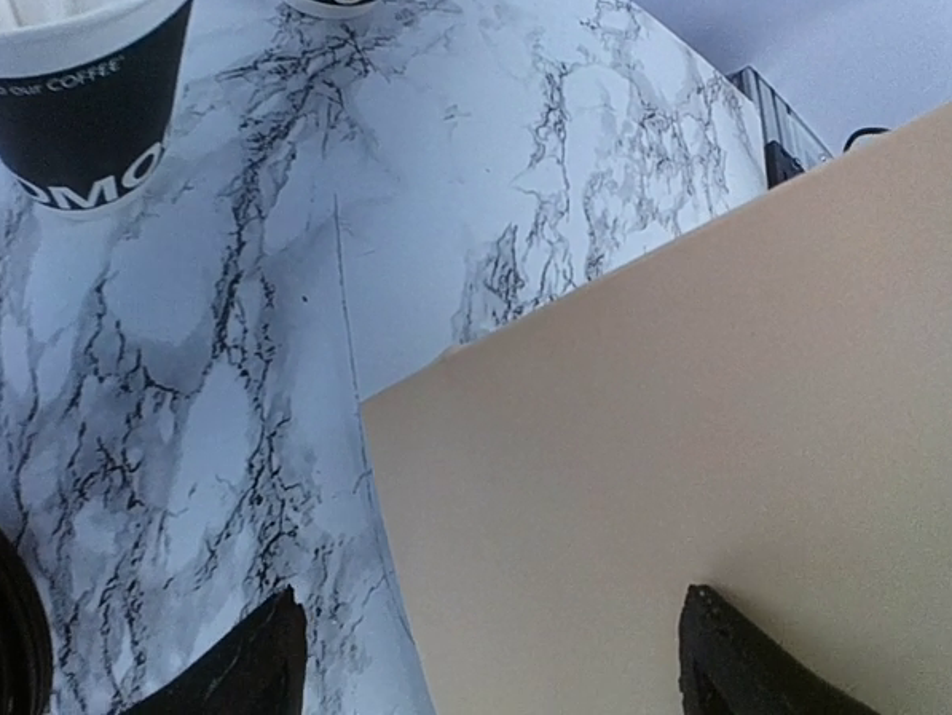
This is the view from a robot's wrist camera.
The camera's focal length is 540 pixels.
### Does the takeout coffee cup seen at (x=70, y=96) appear on the right-hand side relative to the gripper?
[A] No
[B] Yes
[A]

### Would the takeout coffee cup seen at (x=70, y=96) remain out ahead of the end effector after it moves 0.03 m forward?
[A] Yes
[B] No
[A]

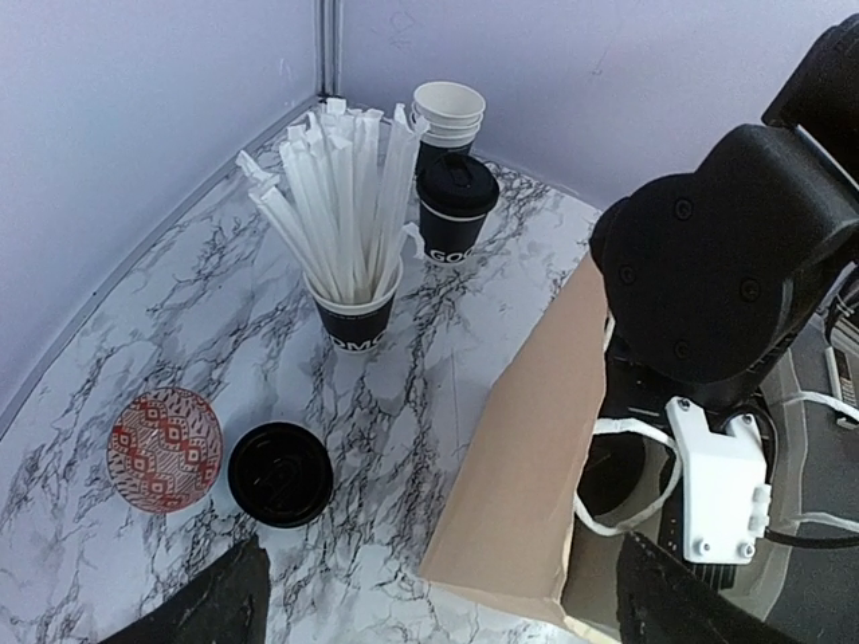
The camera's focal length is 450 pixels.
### Does the red patterned bowl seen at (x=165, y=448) appear on the right-hand side relative to the gripper?
[A] No
[B] Yes
[A]

### Would the black lid seen at (x=282, y=475) remain out ahead of the end effector after it moves 0.5 m forward?
[A] No
[B] Yes
[A]

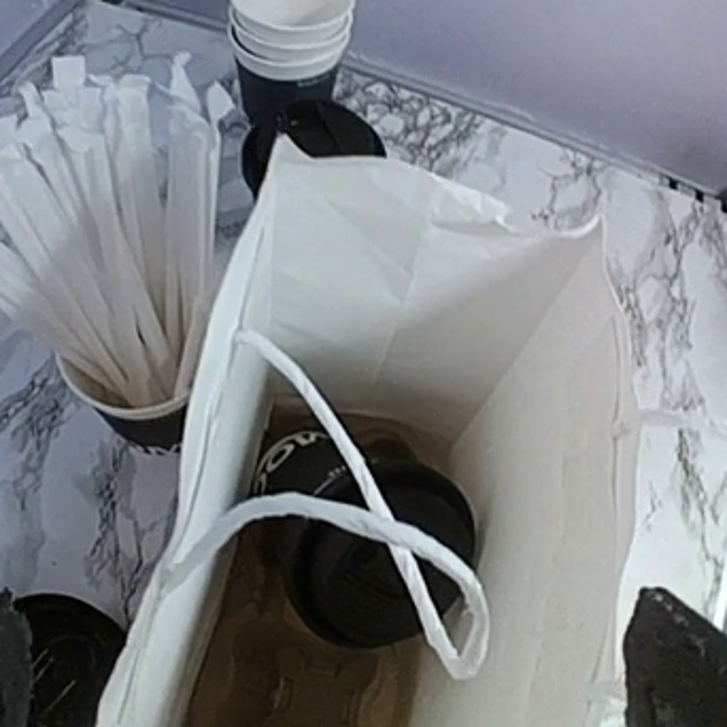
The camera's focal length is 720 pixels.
### Does the bag seen at (x=383, y=283) appear on the right-hand side relative to the gripper?
[A] No
[B] Yes
[B]

### Would the black lid seen at (x=77, y=640) remain out ahead of the end effector after it moves 0.089 m forward?
[A] Yes
[B] No
[A]

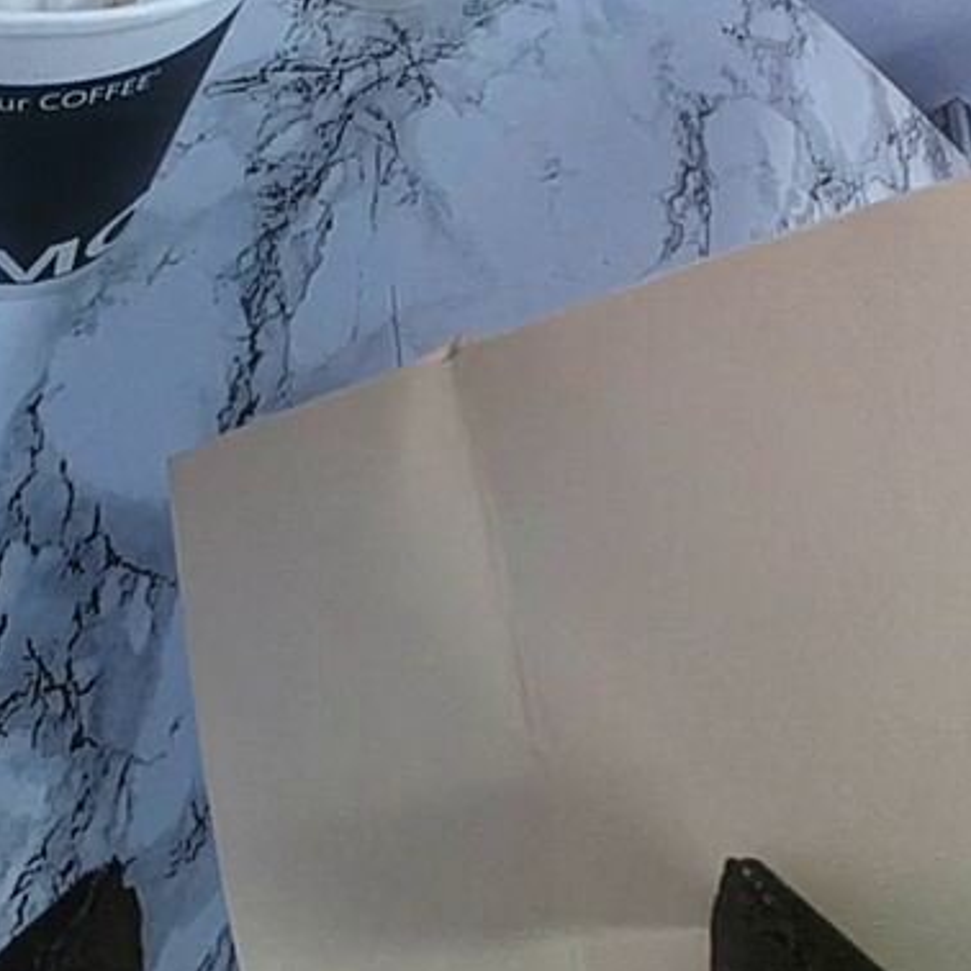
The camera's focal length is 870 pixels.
### Does the takeout coffee cup seen at (x=16, y=129) appear on the right-hand side relative to the gripper?
[A] No
[B] Yes
[A]

### Would the takeout coffee cup seen at (x=16, y=129) remain out ahead of the end effector after it moves 0.05 m forward?
[A] No
[B] Yes
[B]

